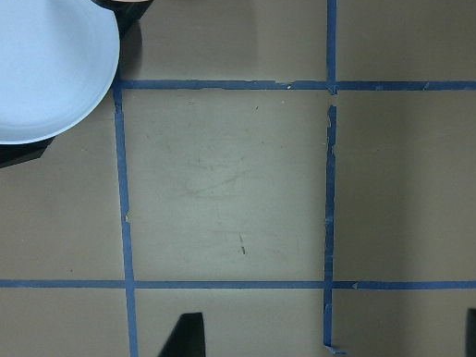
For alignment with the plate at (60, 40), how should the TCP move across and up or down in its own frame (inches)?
left by 10 inches, then up by 6 inches
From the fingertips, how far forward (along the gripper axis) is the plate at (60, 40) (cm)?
31 centimetres
